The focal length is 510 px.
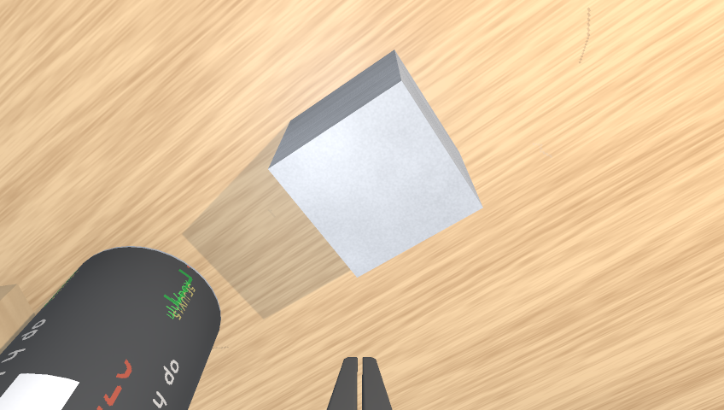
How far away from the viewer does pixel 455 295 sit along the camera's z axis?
0.740 ft

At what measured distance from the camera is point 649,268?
218 mm

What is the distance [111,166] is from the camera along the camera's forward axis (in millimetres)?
200

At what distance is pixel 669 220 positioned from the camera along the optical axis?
0.207 m

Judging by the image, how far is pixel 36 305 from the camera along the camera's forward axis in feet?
0.761

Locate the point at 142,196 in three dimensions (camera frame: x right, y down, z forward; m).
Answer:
(-0.089, -0.003, 0.206)

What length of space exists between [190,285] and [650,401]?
22.7 cm

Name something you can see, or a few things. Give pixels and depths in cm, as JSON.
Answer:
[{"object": "cube", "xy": [374, 167], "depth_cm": 14.8}]

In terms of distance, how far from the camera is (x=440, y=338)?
0.777ft

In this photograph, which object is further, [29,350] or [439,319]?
[439,319]

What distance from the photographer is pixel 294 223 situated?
0.690ft

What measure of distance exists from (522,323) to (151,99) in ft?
0.599

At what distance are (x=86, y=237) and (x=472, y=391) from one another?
0.629 ft

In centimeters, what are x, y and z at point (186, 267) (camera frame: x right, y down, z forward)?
(-7.3, 2.6, 21.3)

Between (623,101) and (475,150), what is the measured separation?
55mm

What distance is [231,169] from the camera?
20.0cm

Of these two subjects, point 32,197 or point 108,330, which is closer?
point 108,330

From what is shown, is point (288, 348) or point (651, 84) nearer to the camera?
point (651, 84)
